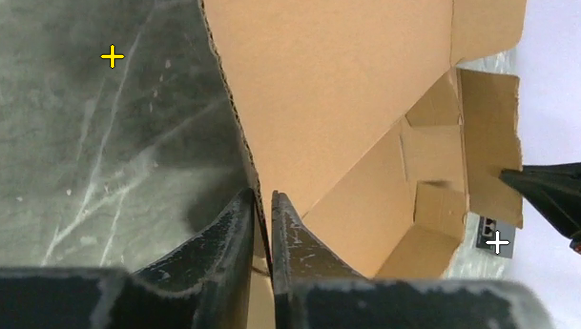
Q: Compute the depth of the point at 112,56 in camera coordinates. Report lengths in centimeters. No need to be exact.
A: 23 cm
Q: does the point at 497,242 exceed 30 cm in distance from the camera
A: yes
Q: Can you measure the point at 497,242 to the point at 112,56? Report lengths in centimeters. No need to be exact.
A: 61 cm
